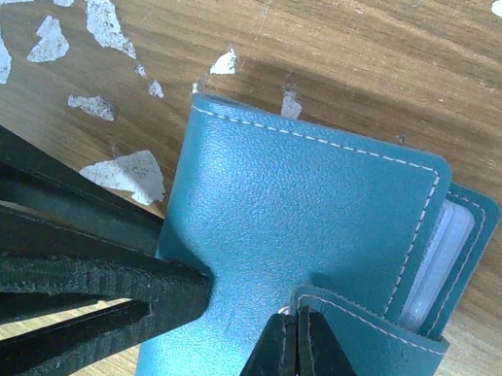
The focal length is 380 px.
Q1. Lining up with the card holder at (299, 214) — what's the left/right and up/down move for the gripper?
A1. Move the gripper 0 mm right and 28 mm up.

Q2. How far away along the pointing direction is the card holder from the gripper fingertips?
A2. Estimated 12 mm.

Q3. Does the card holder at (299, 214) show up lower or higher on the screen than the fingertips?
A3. In the image, the card holder at (299, 214) appears higher than the fingertips.

